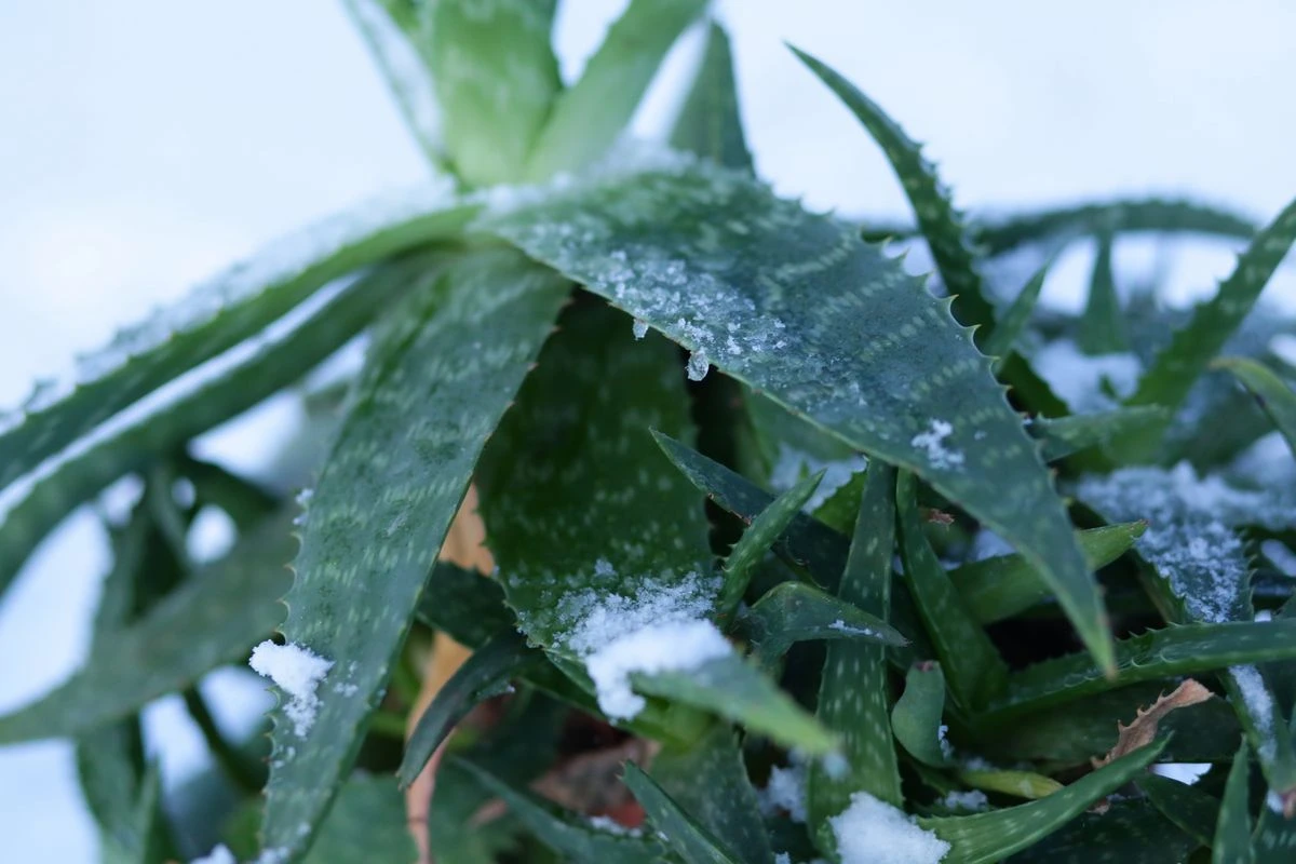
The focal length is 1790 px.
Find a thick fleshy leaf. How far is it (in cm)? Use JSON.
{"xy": [825, 341], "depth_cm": 41.1}
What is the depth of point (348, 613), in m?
0.408
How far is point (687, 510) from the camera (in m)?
0.452
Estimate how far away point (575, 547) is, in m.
0.450
